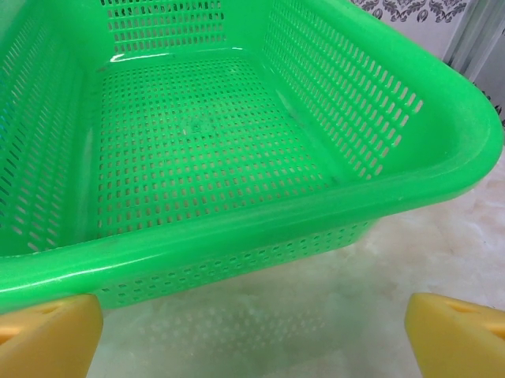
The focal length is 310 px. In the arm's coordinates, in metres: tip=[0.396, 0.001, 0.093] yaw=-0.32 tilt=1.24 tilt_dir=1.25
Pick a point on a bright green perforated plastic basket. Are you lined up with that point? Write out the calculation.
Bright green perforated plastic basket: pixel (192, 143)
Going straight down, the gripper lands: below the image
Error right in the image ≈ -0.052 m
Error up in the image ≈ 0.180 m
Image right, in the arm's axes = (cos(yaw), sin(yaw)) = (cos(-0.32), sin(-0.32)) = (0.949, -0.315)
Image up, in the arm's axes = (-sin(yaw), cos(yaw)) = (0.315, 0.949)
Move = error right * image right + error up * image up = -0.052 * (0.949, -0.315) + 0.180 * (0.315, 0.949) = (0.007, 0.187) m
Target = tip + move = (0.396, 0.001) + (0.007, 0.187) = (0.403, 0.188) m
Length of the move = sqrt(0.007^2 + 0.187^2) = 0.187 m
Lined up (within 0.02 m)? 0.187 >= 0.02, so no
